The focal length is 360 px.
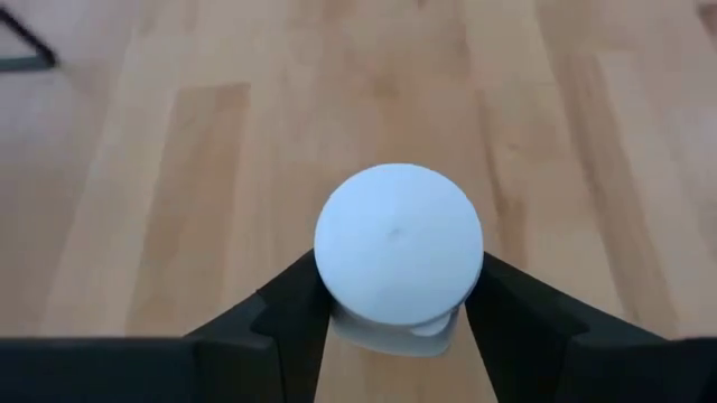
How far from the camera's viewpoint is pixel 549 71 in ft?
0.694

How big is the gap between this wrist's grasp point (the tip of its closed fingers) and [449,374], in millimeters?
76

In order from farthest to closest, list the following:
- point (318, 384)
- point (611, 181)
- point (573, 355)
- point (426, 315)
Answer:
point (611, 181) → point (318, 384) → point (426, 315) → point (573, 355)

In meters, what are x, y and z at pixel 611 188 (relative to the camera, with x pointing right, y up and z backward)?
(0.125, 0.008, -0.180)

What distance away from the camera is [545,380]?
64mm

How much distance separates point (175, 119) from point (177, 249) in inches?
3.39

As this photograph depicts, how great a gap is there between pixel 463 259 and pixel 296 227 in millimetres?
119

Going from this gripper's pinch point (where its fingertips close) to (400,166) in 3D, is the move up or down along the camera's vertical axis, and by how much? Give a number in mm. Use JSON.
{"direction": "up", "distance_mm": 29}

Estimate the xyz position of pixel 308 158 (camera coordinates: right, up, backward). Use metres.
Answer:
(-0.030, 0.026, -0.204)

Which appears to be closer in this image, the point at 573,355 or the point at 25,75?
the point at 573,355

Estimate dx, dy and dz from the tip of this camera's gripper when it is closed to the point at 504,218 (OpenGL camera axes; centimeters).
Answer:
(6.1, 1.2, -7.0)

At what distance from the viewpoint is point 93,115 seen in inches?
9.15

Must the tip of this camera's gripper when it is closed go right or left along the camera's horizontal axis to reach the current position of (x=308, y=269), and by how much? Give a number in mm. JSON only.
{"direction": "left", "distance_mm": 23}

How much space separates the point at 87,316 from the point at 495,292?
7.81 inches

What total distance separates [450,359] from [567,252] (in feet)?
0.246

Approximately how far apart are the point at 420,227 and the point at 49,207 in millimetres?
231

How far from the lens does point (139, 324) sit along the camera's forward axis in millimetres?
177

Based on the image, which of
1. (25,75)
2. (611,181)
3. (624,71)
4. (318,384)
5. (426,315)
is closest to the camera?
(426,315)

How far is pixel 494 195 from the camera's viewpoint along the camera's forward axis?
185 millimetres

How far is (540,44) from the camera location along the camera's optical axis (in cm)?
22.0

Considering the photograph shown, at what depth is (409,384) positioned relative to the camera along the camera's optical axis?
0.155 metres

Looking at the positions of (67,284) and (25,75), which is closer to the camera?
(67,284)

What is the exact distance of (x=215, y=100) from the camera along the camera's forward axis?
0.746 ft

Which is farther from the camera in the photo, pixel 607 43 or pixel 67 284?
pixel 607 43

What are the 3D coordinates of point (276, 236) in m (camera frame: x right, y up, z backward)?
(-0.044, -0.016, -0.188)

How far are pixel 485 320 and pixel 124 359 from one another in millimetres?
76

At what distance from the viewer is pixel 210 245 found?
0.621 ft
